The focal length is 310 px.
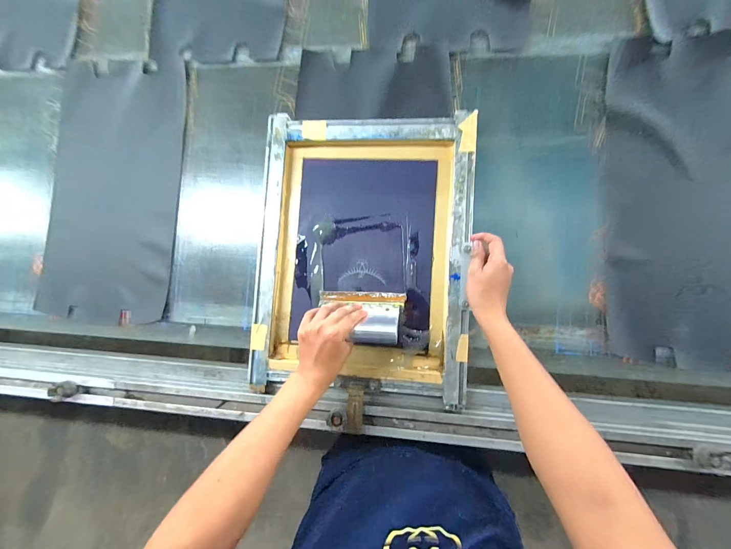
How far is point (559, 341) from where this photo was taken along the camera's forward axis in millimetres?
558

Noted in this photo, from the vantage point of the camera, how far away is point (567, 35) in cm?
60.6

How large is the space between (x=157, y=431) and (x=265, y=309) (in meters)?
1.52

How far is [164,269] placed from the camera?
2.171 ft

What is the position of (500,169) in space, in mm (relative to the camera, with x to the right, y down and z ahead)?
(261, -203, 604)

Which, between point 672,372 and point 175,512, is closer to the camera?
point 175,512

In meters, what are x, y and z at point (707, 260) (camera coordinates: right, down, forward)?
(0.591, -0.024, 0.538)

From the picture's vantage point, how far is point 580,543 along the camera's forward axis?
29.4cm

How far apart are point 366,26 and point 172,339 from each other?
76.4 centimetres

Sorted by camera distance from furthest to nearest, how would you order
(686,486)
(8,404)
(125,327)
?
1. (8,404)
2. (686,486)
3. (125,327)

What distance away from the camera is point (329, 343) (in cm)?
46.5

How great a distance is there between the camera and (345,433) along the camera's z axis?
1.778 ft

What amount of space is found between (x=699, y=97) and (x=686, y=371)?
1.672 ft

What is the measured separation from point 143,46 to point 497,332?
0.94 metres

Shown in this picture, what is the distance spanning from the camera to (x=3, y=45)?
0.76 meters

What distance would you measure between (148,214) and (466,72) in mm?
722

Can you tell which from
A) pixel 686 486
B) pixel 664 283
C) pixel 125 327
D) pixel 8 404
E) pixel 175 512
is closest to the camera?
pixel 175 512

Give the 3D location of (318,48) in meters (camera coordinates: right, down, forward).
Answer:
(-0.100, -0.476, 0.656)

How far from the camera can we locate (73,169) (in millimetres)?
707

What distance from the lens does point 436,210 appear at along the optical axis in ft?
1.96

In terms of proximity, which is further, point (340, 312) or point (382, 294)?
point (382, 294)

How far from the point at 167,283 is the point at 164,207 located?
0.16 metres

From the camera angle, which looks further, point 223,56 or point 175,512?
point 223,56
